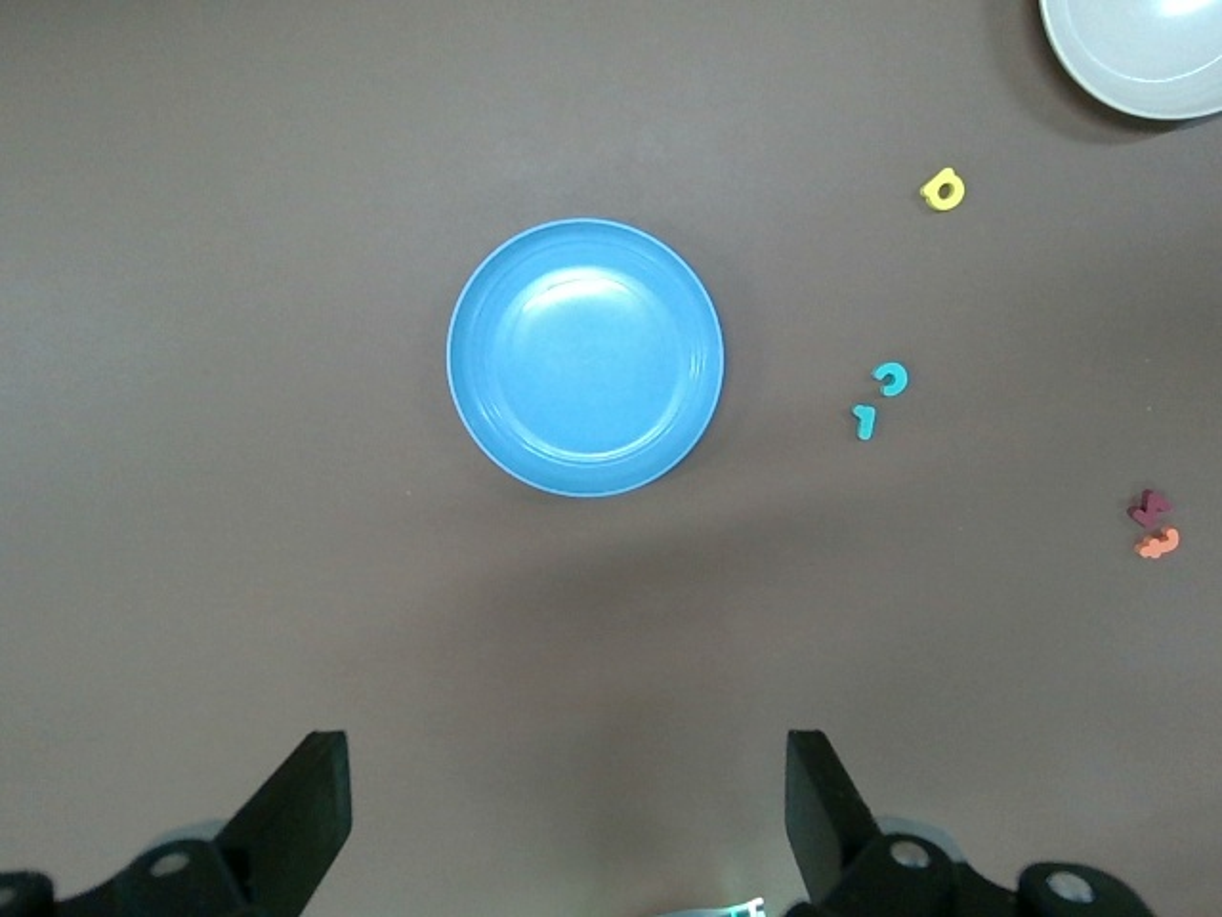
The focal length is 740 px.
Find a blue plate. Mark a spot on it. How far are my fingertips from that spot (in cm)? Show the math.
Where the fingertips would meet: at (570, 747), depth ≈ 16.4 cm
Blue plate: at (587, 358), depth ≈ 54.6 cm
Forward = object depth − fingertip depth = 54.6 − 16.4 = 38.2 cm
Right of the fingertips ≈ -1.2 cm
Down from the fingertips ≈ -14.2 cm
Straight-line distance = √(forward² + right² + down²) = √(38.2² + (-1.2)² + (-14.2)²) = 40.8 cm
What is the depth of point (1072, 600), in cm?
58.8
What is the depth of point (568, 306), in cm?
53.8
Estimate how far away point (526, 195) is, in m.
0.526
